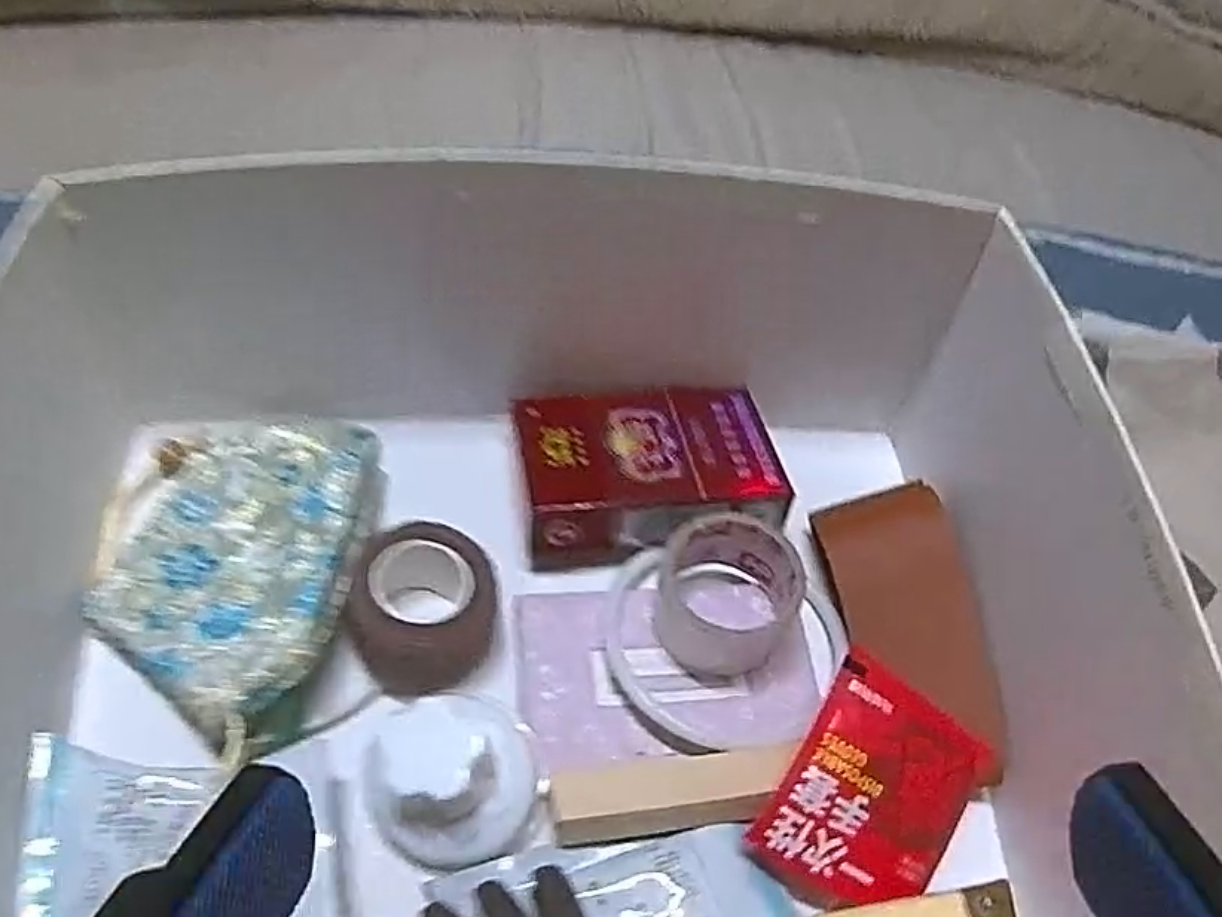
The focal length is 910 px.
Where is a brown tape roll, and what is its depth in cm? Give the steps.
Pixel: (433, 572)
Edge pixels: (350, 628), (496, 587)
Span in the image = sqrt((496 - 350)^2 + (628 - 587)^2) = 152 px
True span: about 4.5 cm
Distance from the camera = focal length * true span / span in the image = 910 * 4.5 / 152 = 26.9 cm
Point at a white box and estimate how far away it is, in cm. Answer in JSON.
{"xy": [415, 290], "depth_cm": 27.3}
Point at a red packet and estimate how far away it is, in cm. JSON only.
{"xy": [861, 813], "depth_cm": 24.2}
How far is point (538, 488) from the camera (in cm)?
28.3
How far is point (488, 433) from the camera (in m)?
0.321
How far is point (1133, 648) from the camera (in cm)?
21.2
